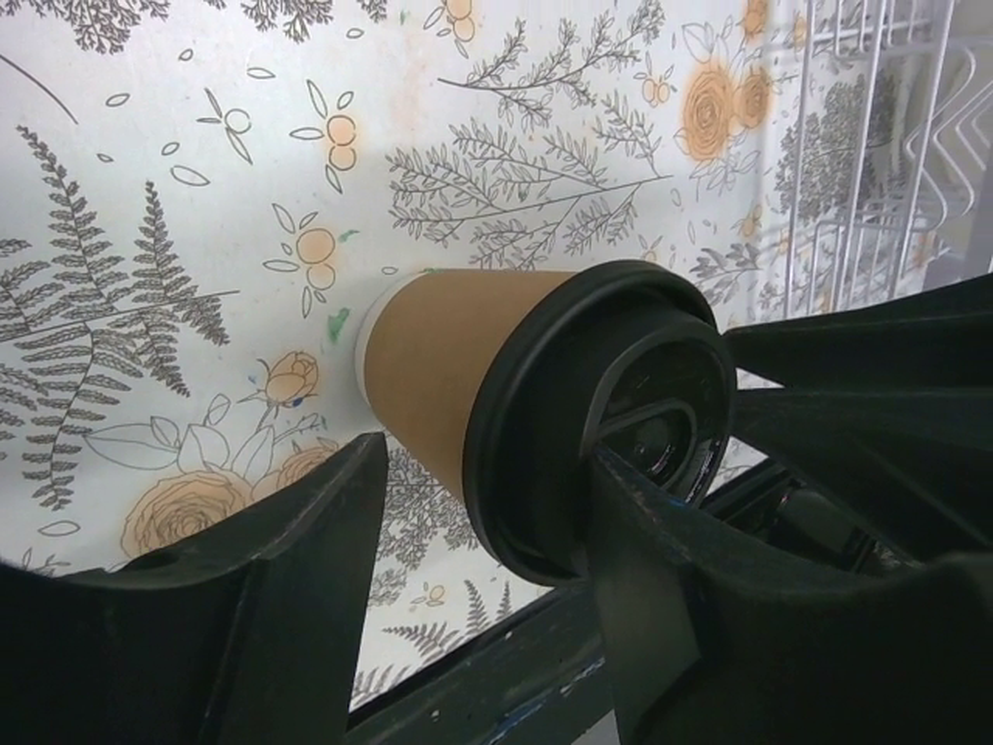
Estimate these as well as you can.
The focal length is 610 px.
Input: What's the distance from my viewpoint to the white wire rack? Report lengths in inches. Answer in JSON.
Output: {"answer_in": 17.8}
